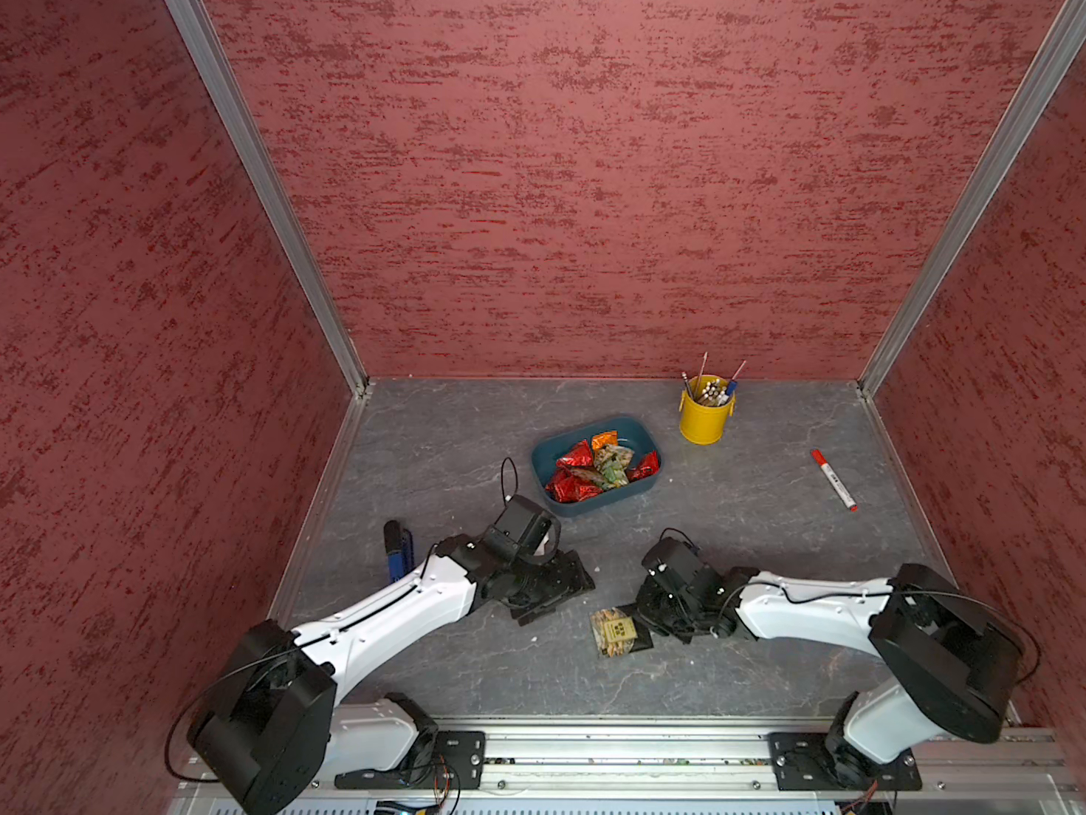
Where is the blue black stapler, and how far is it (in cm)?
(399, 541), 94.6 cm
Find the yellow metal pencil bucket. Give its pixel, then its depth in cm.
(705, 404), 103.7 cm
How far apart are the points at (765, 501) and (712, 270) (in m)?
0.46
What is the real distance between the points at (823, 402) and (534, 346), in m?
0.67
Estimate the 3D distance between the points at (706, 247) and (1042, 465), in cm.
63.9
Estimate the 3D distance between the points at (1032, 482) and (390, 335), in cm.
120.9
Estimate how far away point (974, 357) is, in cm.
94.1
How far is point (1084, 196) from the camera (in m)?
0.73
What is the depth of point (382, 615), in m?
0.50
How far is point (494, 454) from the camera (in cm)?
110.4
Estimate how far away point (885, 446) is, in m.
1.18
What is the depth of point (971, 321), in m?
0.96
